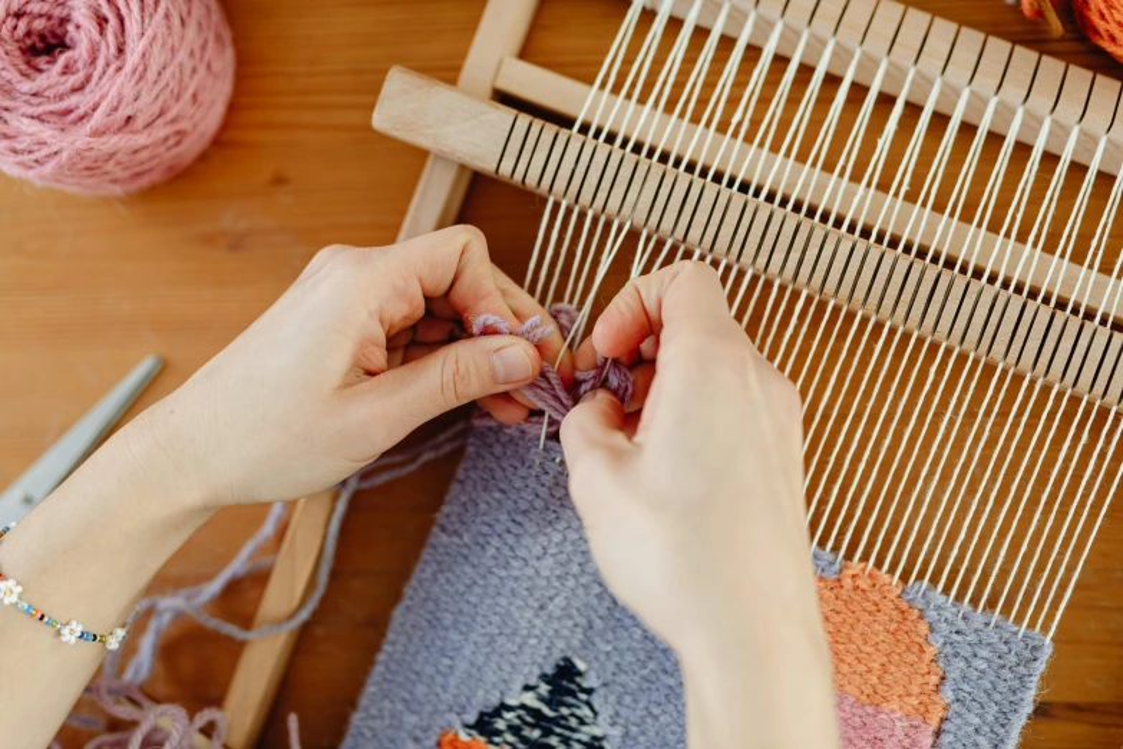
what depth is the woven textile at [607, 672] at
I'd say 57.0 cm.
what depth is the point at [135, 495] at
I'd say 52.3 cm.
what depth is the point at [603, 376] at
I'd say 53.2 cm.
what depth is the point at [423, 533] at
I'd say 61.2 cm.
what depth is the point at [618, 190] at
I'd say 54.4 cm.
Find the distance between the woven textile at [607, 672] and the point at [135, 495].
Looks like 19.6 cm.
